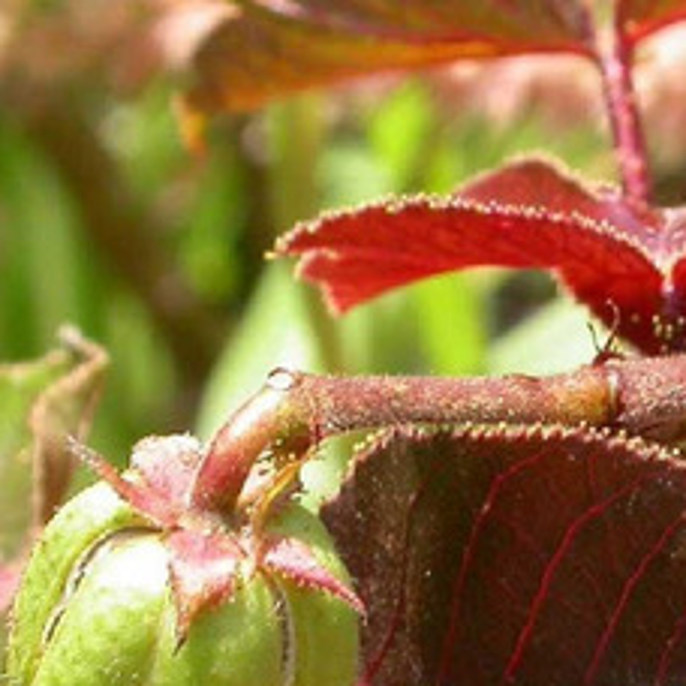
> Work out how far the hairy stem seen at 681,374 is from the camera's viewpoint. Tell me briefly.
12.4 cm from the camera.
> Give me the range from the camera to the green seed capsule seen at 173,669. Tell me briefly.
Approximately 11.2 cm.
